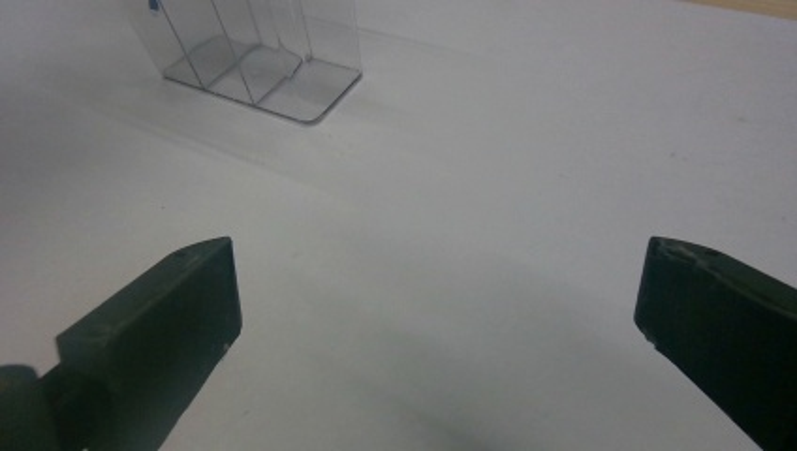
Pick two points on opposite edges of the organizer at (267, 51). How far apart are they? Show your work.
True size ≈ 13.3 cm
Edge pixels: (153, 61), (359, 61)
Apparent size = 359 - 153 = 206 px
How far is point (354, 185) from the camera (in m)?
0.204
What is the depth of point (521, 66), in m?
0.257
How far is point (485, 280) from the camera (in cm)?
16.9
